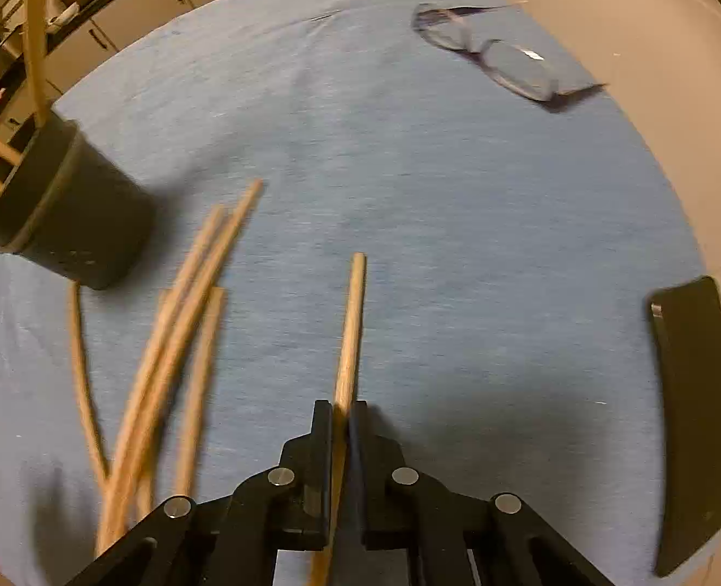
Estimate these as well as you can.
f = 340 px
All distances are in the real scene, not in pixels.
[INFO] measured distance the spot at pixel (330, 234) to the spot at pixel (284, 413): 8 cm.
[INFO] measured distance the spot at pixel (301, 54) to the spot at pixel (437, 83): 11 cm.
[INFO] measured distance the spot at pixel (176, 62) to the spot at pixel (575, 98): 35 cm.
